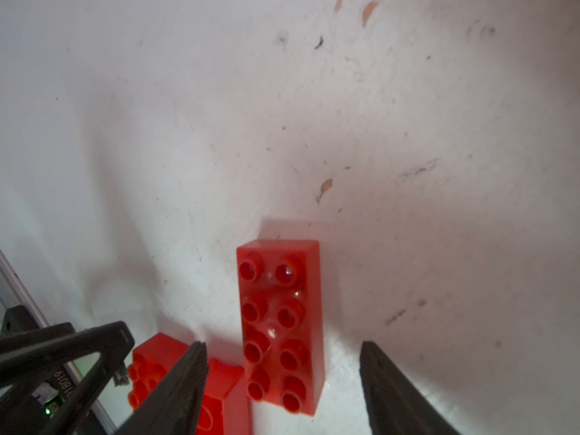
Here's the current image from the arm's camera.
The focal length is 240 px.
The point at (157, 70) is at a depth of 13.2 centimeters.
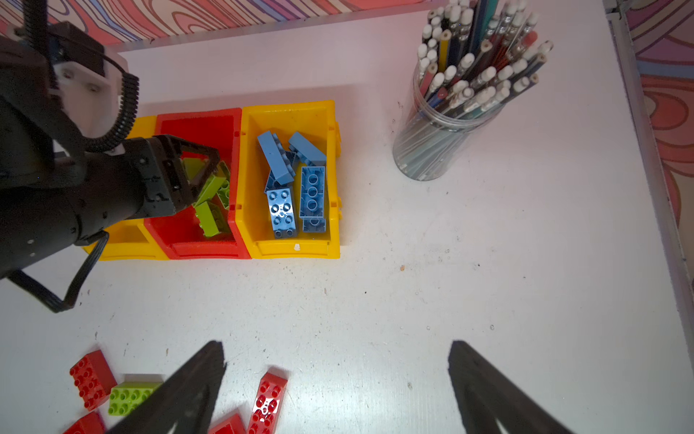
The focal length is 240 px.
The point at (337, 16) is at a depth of 42.8 centimeters.
